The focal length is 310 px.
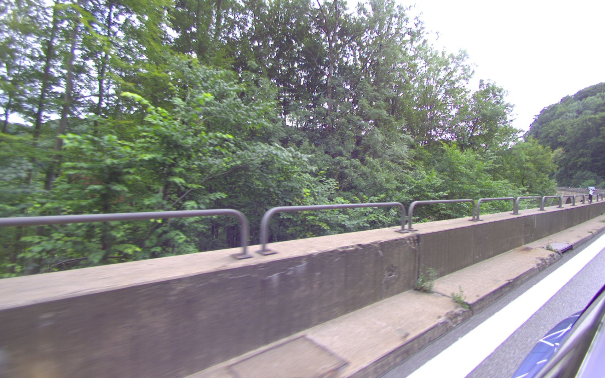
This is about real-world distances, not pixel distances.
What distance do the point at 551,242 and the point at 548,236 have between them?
6.55 ft

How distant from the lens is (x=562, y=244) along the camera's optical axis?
7.57m

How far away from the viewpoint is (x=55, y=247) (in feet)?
36.5

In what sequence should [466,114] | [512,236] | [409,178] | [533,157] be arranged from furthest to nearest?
[533,157] > [466,114] > [409,178] > [512,236]

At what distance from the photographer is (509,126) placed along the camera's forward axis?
30402 mm

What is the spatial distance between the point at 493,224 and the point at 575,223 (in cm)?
808

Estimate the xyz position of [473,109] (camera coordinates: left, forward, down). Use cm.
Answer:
(-1691, 3027, -707)

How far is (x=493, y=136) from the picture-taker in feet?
120

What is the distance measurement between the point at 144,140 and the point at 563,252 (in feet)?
33.0

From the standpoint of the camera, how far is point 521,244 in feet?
23.7

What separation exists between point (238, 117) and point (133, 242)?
4.96 m

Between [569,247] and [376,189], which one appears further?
[376,189]

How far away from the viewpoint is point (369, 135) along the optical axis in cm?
1911

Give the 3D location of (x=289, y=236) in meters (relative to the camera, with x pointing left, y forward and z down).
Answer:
(0.43, 14.57, 2.30)

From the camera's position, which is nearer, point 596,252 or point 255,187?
point 596,252

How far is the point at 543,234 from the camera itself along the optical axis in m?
8.38

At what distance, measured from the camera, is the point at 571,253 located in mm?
7190

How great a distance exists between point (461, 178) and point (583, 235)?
11770mm

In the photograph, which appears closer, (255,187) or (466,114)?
(255,187)

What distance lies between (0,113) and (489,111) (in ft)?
123

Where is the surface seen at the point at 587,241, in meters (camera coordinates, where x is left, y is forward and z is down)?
(-8.01, 8.67, 1.50)

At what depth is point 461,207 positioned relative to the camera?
934 inches

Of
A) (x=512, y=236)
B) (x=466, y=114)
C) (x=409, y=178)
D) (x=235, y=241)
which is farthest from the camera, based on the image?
(x=466, y=114)
